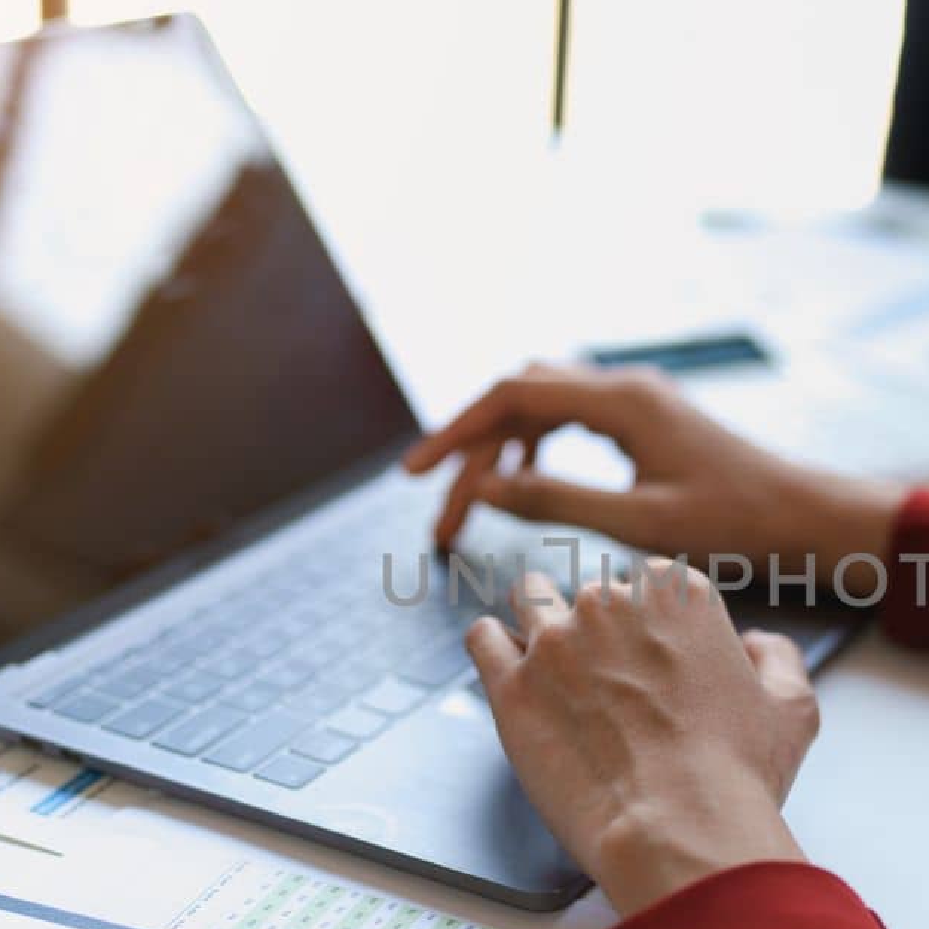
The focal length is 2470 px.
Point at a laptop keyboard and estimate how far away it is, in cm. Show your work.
Position in the image: (275, 672)
Edge pixels: (33, 706), (480, 611)
Apparent size = √((480 - 33)² + (706 - 611)²) = 457 px
Physical size ≈ 14.9 cm
Depth = focal length · physical size / apparent size = 2470 · 14.9 / 457 = 80.5 cm
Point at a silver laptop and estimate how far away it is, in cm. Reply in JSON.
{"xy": [107, 434], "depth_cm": 84.9}
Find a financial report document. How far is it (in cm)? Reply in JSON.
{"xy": [107, 819], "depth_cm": 73.5}
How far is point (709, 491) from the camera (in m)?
0.917
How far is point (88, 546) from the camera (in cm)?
82.5
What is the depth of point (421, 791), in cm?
75.0
